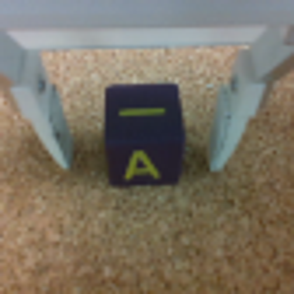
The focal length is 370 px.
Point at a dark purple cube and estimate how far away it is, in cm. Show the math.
Location: (141, 131)
Edge pixels: (106, 134), (183, 134)
Size in the image = 183 − 106 = 77 px
True size ≈ 3.4 cm
Depth = focal length × true size ÷ size in the image = 370 × 3.4 ÷ 77 = 16.3 cm
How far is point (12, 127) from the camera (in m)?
0.20
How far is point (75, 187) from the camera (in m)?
0.18
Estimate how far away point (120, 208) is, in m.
0.17
